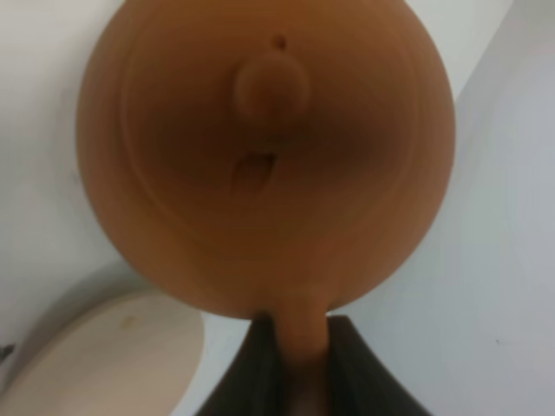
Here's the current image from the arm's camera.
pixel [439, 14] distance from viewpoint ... 35.5 centimetres
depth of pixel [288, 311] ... 10.4 centimetres
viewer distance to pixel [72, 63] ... 17.0 centimetres
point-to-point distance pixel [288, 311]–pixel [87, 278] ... 13.5 centimetres
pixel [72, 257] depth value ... 20.4 centimetres
